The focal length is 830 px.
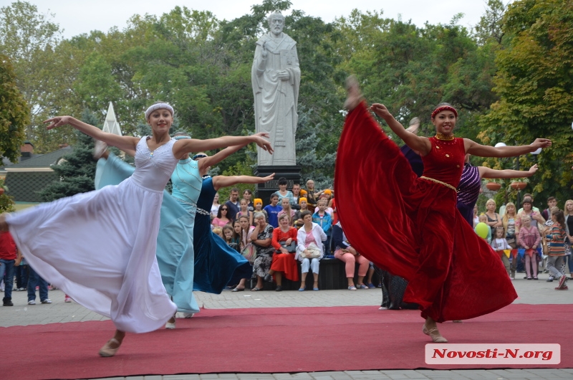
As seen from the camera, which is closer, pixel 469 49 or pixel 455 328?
pixel 455 328

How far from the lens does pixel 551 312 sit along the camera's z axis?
10344 mm

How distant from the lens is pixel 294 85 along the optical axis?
24.5 metres

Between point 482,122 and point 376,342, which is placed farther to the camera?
point 482,122

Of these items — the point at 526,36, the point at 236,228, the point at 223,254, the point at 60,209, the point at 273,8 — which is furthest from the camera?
the point at 273,8

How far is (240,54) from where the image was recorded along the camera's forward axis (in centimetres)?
5341

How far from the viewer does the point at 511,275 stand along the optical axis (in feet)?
63.4

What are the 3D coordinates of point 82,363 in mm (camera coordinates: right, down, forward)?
(-1637, 1390, 6605)

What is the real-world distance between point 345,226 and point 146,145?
6.62 ft

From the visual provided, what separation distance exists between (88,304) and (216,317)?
3.63 meters

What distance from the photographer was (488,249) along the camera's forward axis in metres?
7.78

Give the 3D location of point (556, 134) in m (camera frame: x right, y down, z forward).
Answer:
(10.61, -2.18, 32.47)

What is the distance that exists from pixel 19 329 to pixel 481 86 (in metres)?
37.9

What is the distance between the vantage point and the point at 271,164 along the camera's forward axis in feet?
80.2

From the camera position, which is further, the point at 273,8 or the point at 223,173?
the point at 273,8

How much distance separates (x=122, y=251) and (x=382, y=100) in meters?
43.6

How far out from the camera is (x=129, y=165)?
8633 millimetres

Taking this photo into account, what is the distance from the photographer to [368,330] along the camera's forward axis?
8.62 metres

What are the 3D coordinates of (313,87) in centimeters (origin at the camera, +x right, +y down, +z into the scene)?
(152, -576, 4656)

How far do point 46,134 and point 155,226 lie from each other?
66798 mm

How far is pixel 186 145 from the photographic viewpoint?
287 inches

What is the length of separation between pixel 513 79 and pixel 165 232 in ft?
88.3

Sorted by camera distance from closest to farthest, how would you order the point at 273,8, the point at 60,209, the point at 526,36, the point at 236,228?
the point at 60,209 < the point at 236,228 < the point at 526,36 < the point at 273,8
